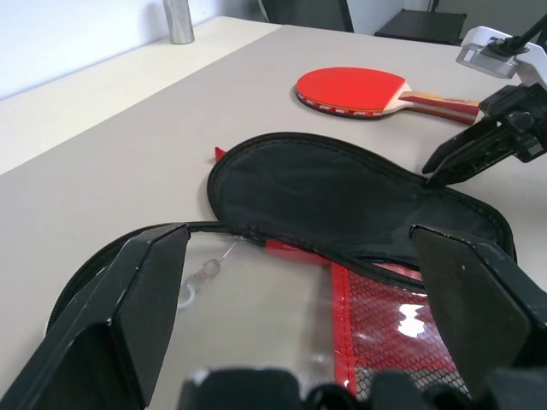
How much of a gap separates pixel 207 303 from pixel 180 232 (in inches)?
5.34

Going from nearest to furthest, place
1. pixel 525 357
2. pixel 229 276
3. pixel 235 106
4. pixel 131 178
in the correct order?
1. pixel 525 357
2. pixel 229 276
3. pixel 131 178
4. pixel 235 106

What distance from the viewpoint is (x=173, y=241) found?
0.289 ft

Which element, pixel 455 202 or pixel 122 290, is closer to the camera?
pixel 122 290

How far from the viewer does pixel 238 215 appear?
10.79 inches

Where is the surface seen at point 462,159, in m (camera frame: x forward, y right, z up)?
(0.281, 0.157, 0.040)

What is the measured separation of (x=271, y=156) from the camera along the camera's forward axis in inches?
13.41

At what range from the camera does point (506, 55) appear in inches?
9.27

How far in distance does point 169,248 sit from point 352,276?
0.526 feet

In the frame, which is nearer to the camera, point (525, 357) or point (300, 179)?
point (525, 357)

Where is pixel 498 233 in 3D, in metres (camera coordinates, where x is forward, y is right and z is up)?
(0.254, 0.169, -0.021)

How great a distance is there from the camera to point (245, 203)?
0.288m

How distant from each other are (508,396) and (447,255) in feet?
0.134

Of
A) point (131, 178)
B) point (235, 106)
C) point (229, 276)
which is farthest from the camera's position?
point (235, 106)

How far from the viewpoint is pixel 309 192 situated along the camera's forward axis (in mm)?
308

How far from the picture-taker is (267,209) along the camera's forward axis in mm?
287

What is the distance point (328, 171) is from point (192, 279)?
0.556 feet

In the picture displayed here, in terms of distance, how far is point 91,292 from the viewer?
0.205ft

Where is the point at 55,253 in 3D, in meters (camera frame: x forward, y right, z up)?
(0.250, -0.168, -0.035)

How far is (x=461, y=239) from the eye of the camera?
0.263 ft

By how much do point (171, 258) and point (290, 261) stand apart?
161mm

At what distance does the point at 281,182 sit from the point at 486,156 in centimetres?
17.4

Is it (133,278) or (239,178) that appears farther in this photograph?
(239,178)
